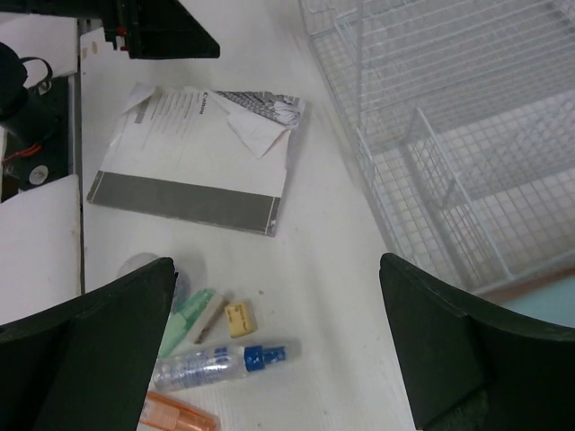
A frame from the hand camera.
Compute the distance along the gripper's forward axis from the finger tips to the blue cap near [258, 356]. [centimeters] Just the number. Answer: 3.2
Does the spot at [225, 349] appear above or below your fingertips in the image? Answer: below
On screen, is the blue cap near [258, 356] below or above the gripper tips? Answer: below
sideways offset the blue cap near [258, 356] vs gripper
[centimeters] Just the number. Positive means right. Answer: -2.4
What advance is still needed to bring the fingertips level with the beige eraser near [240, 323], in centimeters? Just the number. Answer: 6.7
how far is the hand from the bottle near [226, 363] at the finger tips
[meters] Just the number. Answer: 0.222
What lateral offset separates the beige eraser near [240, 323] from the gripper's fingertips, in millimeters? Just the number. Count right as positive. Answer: -44
